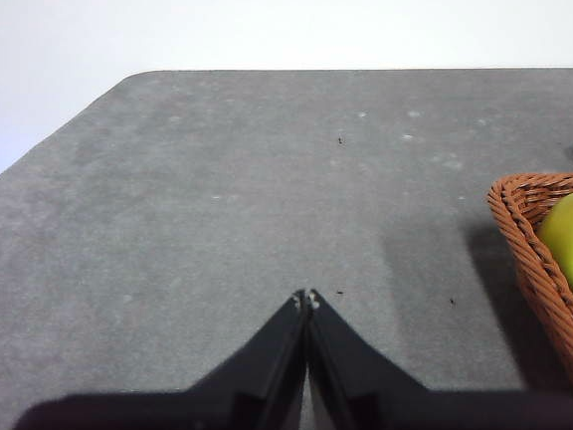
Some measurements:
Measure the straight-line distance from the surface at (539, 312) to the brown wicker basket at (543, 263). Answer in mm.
42 mm.
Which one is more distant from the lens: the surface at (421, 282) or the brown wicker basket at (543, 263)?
The surface at (421, 282).
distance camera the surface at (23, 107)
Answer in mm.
777 mm.
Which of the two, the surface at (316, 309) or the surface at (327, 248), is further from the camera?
The surface at (327, 248).
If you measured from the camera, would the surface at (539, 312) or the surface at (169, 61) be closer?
The surface at (539, 312).
